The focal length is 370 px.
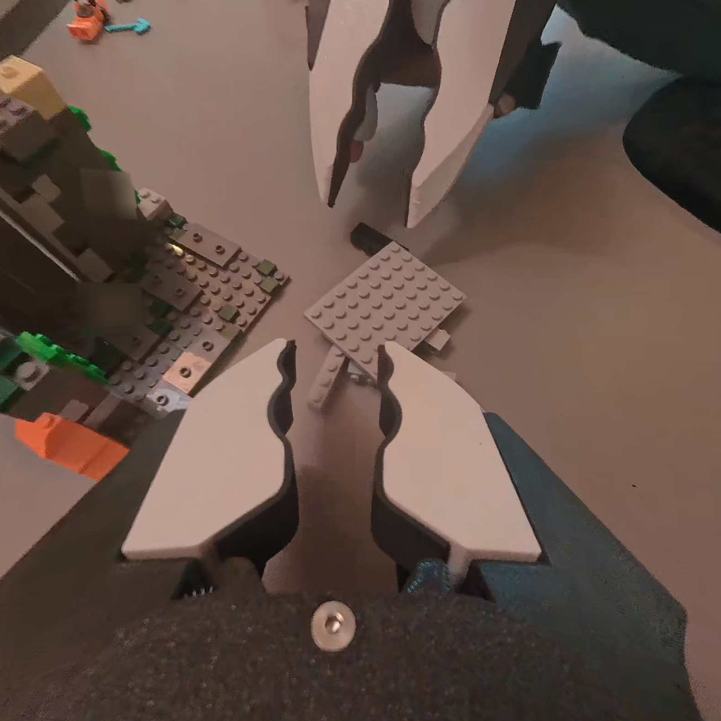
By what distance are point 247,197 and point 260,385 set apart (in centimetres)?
16.6

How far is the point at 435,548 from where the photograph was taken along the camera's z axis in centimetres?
6.5

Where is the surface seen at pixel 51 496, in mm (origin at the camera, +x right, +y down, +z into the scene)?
(-134, 59, 151)

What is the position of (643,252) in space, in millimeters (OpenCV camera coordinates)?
(149, -57, 207)

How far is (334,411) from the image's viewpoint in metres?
0.17

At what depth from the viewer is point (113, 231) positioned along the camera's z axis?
0.18 m

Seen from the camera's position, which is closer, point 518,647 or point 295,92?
point 518,647

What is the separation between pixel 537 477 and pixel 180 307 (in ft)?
0.57

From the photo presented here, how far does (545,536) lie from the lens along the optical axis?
2.60 inches

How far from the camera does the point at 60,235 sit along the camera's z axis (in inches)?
6.28

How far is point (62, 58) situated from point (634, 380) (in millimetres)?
441

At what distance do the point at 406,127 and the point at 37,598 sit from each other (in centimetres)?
28.1

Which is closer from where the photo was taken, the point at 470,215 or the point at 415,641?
the point at 415,641

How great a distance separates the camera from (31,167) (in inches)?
5.49

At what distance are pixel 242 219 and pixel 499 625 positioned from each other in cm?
22.2

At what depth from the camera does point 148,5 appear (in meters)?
0.31

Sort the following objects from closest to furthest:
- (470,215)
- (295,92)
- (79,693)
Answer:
(79,693) → (470,215) → (295,92)

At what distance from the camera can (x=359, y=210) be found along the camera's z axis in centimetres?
21.8

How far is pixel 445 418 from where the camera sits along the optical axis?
0.303ft

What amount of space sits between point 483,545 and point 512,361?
0.13 m

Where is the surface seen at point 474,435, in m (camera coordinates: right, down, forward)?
(0.027, 0.018, 0.088)

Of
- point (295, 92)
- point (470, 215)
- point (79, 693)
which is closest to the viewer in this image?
point (79, 693)
